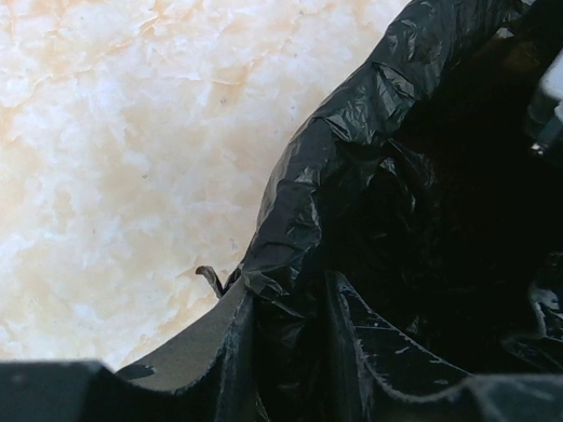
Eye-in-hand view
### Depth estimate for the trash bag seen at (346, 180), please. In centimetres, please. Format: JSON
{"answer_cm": 13.2}

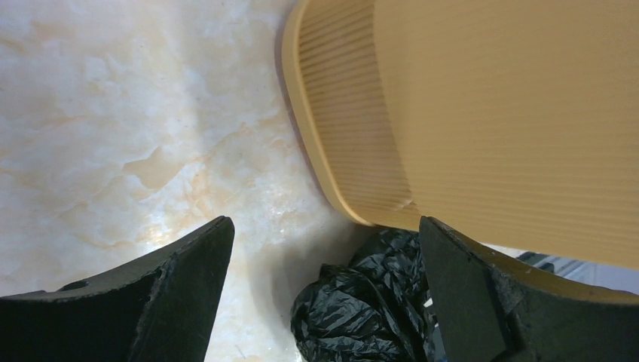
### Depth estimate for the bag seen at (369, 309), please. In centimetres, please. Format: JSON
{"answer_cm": 29.4}

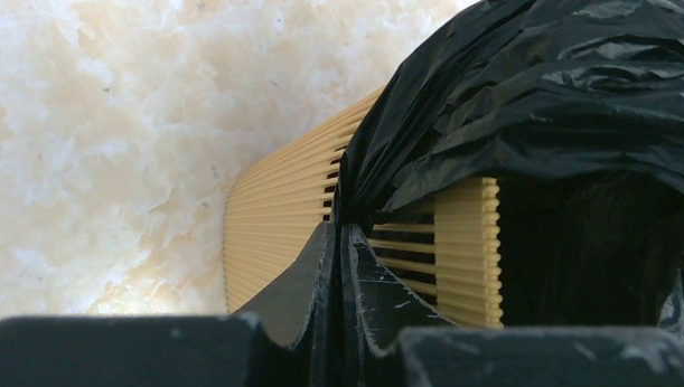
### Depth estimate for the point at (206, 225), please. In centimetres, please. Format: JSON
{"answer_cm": 37.2}

